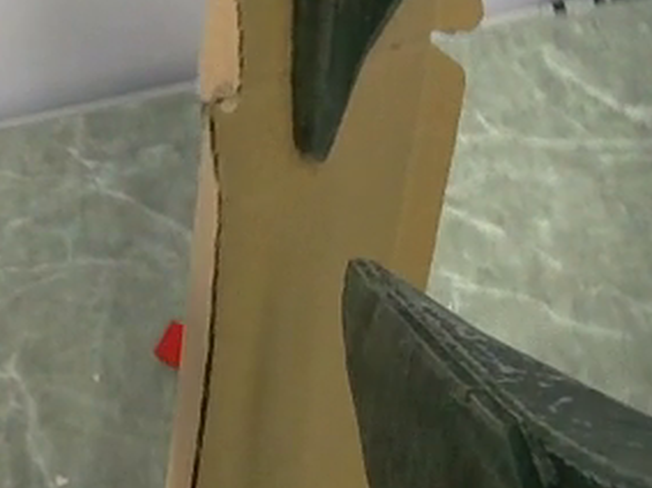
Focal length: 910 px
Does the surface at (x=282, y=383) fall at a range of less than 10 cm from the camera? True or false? false
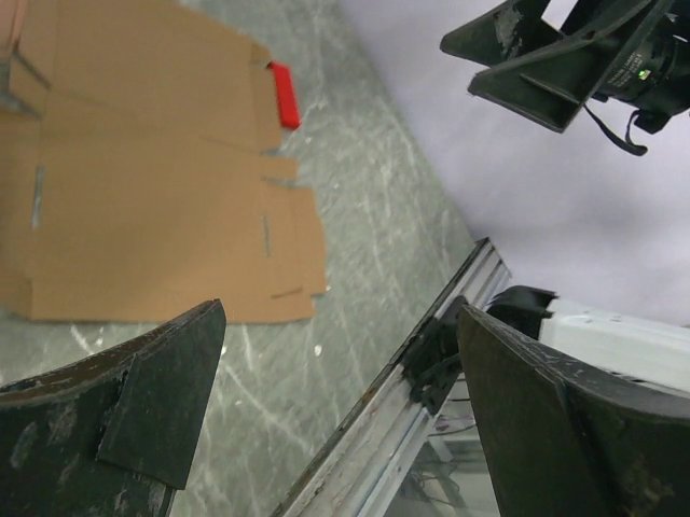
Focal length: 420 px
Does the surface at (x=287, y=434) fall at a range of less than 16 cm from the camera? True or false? false
